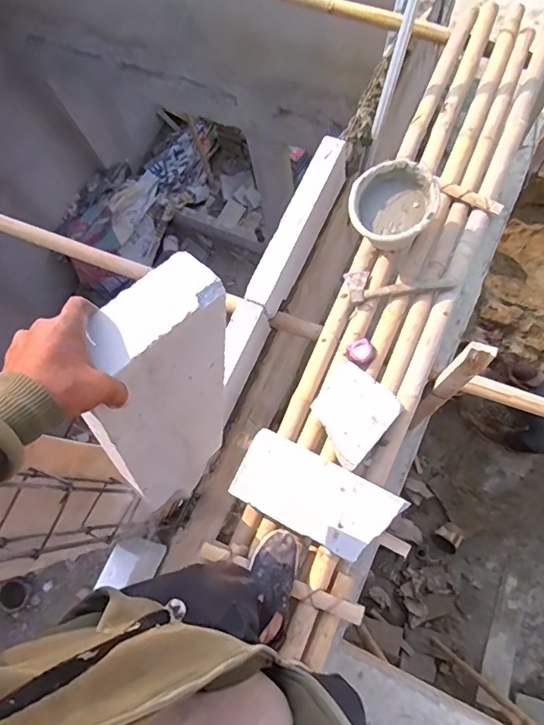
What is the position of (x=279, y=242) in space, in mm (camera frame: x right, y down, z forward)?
(24, -364, 1489)

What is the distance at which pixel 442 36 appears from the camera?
185.4cm

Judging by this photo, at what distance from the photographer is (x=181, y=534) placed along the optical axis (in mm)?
1579

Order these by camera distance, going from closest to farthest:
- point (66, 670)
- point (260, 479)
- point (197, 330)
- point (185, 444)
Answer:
point (66, 670) < point (197, 330) < point (185, 444) < point (260, 479)

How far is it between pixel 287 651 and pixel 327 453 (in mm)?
513

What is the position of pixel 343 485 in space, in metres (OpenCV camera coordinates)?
(0.189, 0.326, 1.303)

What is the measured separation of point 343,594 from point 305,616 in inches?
4.46

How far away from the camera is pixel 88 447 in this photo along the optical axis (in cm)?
92.8

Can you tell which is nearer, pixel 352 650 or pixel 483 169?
pixel 483 169

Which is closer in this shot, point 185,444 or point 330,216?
point 185,444

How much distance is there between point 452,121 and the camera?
1669mm

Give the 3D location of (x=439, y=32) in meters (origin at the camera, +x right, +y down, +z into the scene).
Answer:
(0.641, -1.263, 1.873)

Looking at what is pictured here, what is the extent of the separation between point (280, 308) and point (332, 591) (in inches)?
33.83

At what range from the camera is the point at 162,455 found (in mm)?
813

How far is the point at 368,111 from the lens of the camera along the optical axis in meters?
1.80

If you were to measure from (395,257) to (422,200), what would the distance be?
0.615 ft

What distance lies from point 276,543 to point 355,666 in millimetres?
984

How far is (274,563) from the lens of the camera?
4.093 feet

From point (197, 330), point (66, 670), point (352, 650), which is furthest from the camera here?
point (352, 650)

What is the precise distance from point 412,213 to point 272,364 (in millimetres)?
678

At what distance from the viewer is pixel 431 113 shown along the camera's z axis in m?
1.69

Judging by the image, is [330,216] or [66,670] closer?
[66,670]

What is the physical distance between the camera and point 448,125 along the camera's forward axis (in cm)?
166.9
